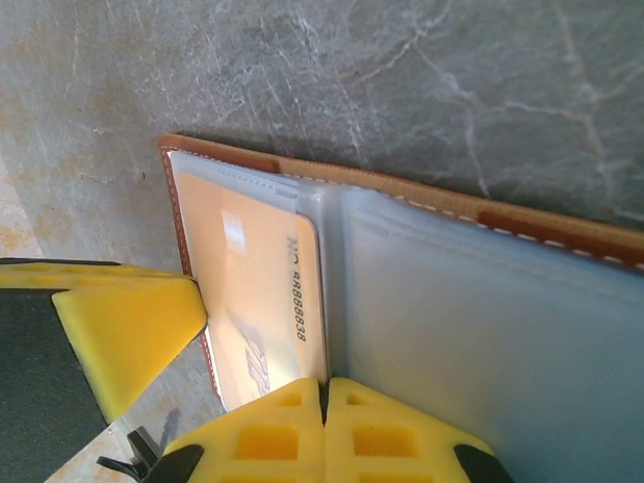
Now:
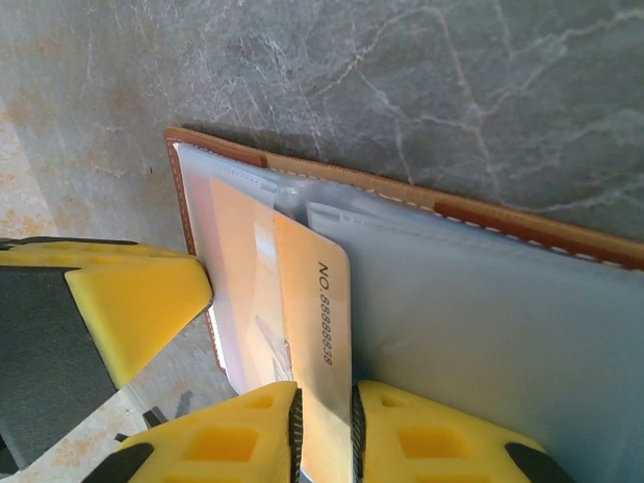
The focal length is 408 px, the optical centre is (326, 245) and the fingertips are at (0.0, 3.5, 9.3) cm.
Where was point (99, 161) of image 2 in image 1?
[84, 167]
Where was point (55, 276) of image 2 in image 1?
[41, 299]
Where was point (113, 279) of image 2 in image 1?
[104, 300]
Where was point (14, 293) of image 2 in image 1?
out of view
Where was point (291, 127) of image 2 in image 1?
[322, 122]
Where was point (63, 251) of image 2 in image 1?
[41, 273]
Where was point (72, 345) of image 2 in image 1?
[57, 375]
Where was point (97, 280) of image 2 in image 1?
[86, 302]
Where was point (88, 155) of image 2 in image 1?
[72, 160]
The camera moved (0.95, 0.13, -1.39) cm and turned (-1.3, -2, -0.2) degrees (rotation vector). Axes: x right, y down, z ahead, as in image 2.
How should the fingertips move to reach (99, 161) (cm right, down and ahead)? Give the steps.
In image 1: (84, 167)
Lens distortion: small
Without the rotation = (84, 167) rotated by (1.3, 2, 0.2) degrees = (102, 158)
Shift in x = 102 - 99 = 3 px, too small to triangulate
Depth by eye ≈ 22.3 cm
Right of the camera ≈ -12.6 cm
Down from the camera ≈ -4.6 cm
Offset = (right, down, depth) - fingertips = (-12.6, -4.6, 22.3) - (0.0, 3.5, 9.3) = (-12.6, -8.1, 13.0) cm
Between the fingers? no
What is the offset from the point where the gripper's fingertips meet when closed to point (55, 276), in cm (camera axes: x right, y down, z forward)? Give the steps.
In image 1: (41, 299)
Lens distortion: small
Without the rotation = (41, 299) rotated by (1.3, 2, 0.2) degrees = (62, 288)
Shift in y = 288 - 276 = 12 px
Pixels from centre = 288 - 245 = 43 px
Depth = (focal length * move down - pixels from centre * move ahead) / shift = (408 * 0.13 - 43 * (-1.39)) / 12 = (53.04 - (-59.77)) / 12 = 112.81 / 12 = 9.4 cm
Right of the camera = (x - centre x) * depth / focal length = (55 - 326) * 9.4 / 408 = -6.2 cm
Down from the camera = (y - centre y) * depth / focal length = (276 - 245) * 9.4 / 408 = 0.7 cm
Offset = (right, down, depth) - fingertips = (-6.2, 0.7, 9.4) - (0.0, 3.5, 9.3) = (-6.2, -2.8, 0.1) cm
Between the fingers? no
